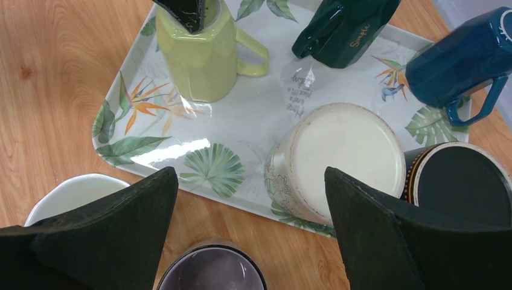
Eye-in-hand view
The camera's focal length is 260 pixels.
The fingertips would draw level with the dark green mug near (x=347, y=23) after a forward move of 201 mm.
The dark green mug near (x=347, y=23) lies to the gripper's right.
Between the handle near (x=498, y=81) and the leaf-print tray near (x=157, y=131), the end effector is closest to the leaf-print tray.
